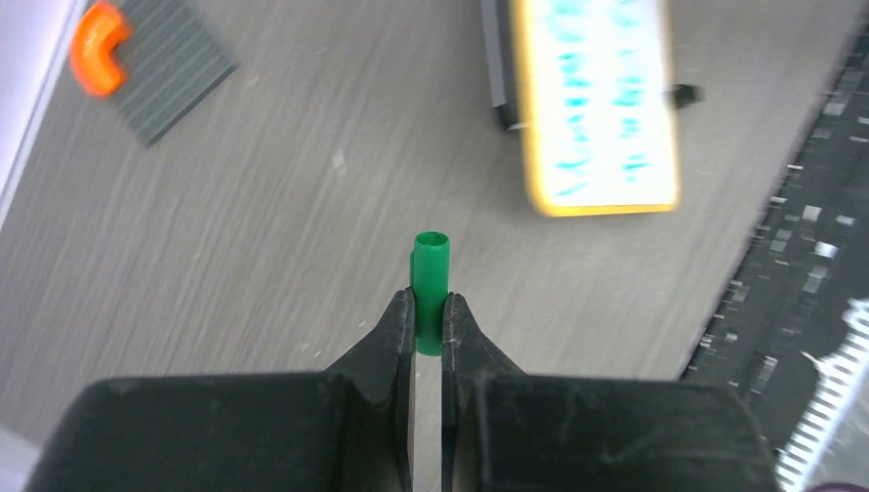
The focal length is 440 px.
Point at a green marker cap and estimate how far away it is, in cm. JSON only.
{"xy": [430, 288], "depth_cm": 13.6}
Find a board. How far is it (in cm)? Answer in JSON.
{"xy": [599, 103], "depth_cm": 28.6}
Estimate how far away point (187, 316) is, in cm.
46.2
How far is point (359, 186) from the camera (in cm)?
43.5
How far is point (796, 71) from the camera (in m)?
0.384
